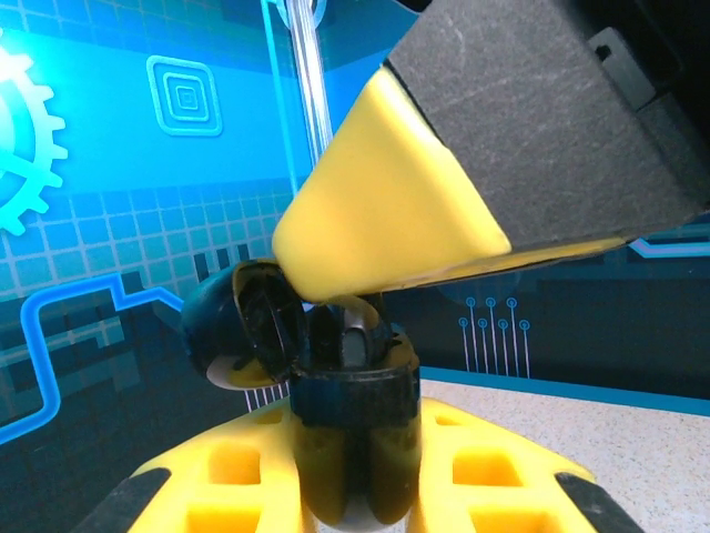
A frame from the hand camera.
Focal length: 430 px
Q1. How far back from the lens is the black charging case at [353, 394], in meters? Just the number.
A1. 0.059

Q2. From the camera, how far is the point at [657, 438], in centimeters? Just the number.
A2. 52.3

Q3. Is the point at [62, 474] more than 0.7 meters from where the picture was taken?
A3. no

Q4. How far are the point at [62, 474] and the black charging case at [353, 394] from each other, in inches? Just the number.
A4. 24.2

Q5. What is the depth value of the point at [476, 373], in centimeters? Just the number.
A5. 79.4

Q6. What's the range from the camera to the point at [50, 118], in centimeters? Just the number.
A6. 51.7

